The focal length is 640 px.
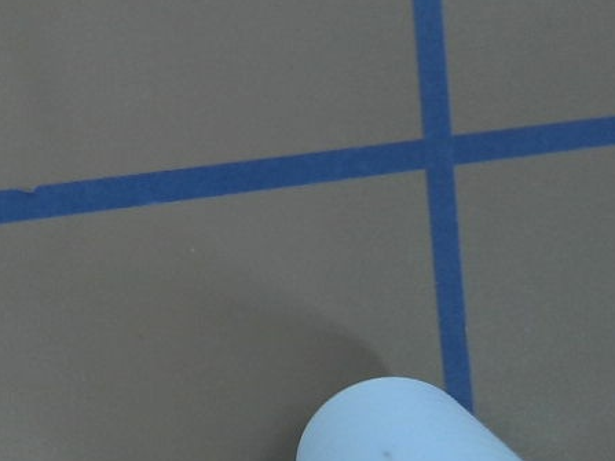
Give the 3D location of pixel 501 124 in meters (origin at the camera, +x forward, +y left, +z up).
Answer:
(0.227, -0.066, 0.036)

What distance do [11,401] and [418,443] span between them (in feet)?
0.419

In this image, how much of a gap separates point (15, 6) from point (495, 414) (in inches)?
8.28

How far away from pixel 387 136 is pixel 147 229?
0.085m

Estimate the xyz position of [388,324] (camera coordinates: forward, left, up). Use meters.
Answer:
(0.222, -0.028, -0.032)

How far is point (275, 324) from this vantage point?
21.3 centimetres

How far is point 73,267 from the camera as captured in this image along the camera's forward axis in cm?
19.7

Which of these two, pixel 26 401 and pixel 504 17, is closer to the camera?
pixel 26 401

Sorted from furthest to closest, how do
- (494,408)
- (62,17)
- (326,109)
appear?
1. (494,408)
2. (326,109)
3. (62,17)

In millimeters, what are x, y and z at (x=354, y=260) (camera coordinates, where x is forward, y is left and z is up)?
(218, -16, -10)

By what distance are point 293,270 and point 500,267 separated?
0.074 meters

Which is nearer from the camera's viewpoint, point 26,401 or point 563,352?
point 26,401

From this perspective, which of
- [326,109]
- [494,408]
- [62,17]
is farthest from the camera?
[494,408]

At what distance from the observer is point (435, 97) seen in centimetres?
22.1

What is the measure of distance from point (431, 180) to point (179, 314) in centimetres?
9.6

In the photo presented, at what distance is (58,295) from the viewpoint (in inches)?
7.74

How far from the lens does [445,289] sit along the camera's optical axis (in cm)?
22.6

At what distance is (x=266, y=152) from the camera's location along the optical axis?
209 mm

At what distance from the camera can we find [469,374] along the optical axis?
0.230 meters

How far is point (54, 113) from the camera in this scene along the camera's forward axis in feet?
0.634

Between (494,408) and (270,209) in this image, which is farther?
(494,408)

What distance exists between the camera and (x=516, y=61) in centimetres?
22.7
